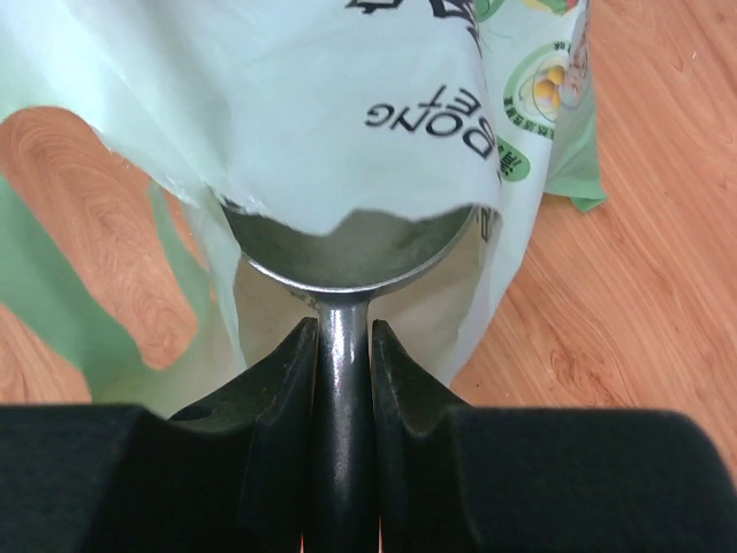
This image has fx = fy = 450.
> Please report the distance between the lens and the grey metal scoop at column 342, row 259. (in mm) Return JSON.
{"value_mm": 130}
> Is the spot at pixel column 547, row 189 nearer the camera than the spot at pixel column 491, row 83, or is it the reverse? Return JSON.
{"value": "spot at pixel column 491, row 83"}
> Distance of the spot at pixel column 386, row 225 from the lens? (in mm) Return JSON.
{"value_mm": 139}
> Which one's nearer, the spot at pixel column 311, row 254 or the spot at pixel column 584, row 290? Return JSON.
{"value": "spot at pixel column 311, row 254"}
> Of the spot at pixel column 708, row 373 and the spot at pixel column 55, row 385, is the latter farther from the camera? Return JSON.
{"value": false}
